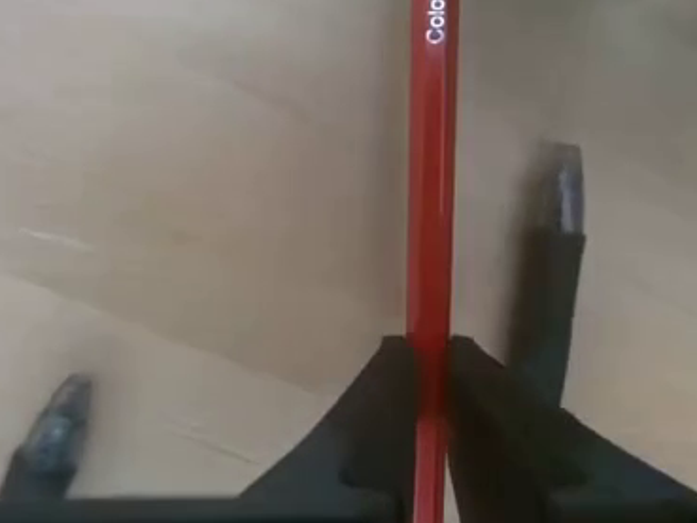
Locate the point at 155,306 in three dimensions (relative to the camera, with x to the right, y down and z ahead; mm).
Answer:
(-37, 9, 121)

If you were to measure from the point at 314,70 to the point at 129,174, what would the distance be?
0.039 metres

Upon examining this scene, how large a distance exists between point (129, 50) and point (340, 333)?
6.6cm

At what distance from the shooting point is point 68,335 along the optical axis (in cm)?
12.0

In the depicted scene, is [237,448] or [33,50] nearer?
[33,50]

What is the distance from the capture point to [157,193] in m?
0.116

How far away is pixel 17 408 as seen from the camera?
0.122 meters

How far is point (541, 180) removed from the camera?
12.4 cm

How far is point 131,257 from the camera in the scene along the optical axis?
11.8 cm

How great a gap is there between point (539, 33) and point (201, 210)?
0.243 feet

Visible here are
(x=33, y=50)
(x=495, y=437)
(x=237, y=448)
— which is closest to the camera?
(x=495, y=437)

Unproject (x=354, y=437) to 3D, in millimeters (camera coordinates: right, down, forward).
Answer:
(1, 19, 65)

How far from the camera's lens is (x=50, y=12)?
10.7 cm

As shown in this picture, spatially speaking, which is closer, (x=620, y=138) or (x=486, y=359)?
(x=486, y=359)

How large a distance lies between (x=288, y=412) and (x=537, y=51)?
89mm

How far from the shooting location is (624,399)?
0.138 meters

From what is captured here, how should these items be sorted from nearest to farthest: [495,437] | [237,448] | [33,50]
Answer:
[495,437] < [33,50] < [237,448]

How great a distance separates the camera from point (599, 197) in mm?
127

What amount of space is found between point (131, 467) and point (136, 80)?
0.251ft

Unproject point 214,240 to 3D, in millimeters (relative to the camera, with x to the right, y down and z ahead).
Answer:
(-26, -4, 119)

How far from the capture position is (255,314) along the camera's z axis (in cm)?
12.3

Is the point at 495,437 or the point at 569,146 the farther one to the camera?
the point at 569,146
